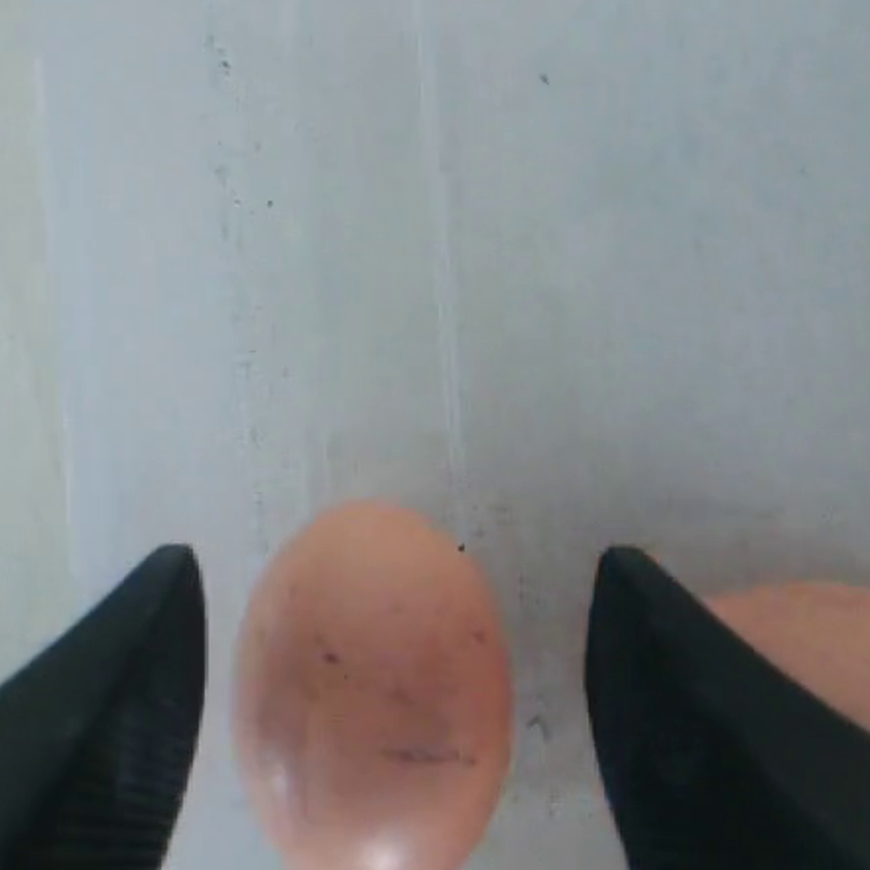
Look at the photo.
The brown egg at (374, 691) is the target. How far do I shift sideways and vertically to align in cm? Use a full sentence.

In the plane perpendicular to the gripper's axis, the tool must move to align with the brown egg at (374, 691) by 0.3cm to the left and 1.6cm down.

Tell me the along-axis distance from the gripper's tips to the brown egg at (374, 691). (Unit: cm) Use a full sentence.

Counting only the direction the gripper points, the brown egg at (374, 691) is ahead of the jaw tips by 0.6cm.

